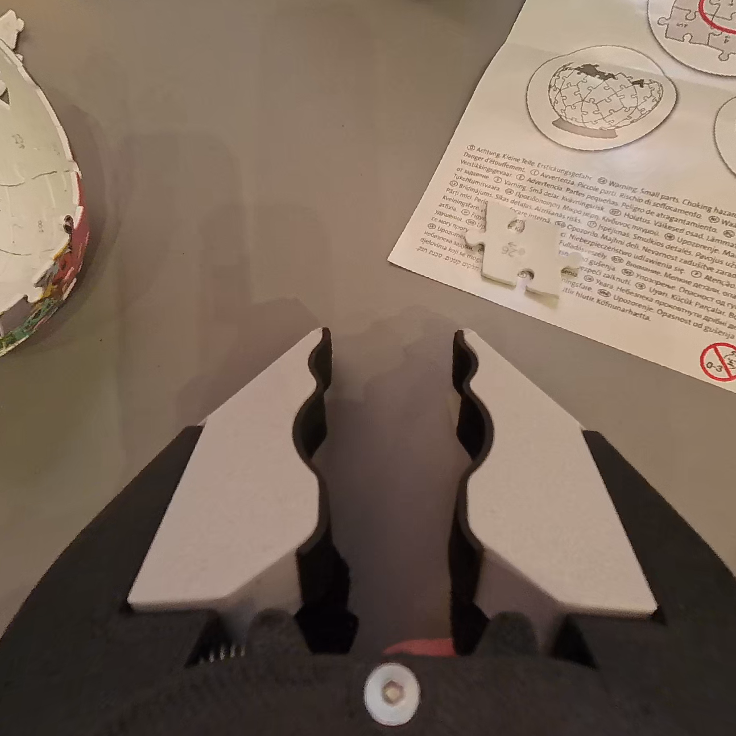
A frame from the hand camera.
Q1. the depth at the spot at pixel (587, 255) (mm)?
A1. 152mm

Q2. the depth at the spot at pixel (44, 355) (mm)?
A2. 193mm

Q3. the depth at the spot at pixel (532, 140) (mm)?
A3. 169mm

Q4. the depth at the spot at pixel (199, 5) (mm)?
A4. 231mm

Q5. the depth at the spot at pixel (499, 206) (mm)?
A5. 164mm

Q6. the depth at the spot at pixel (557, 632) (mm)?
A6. 61mm

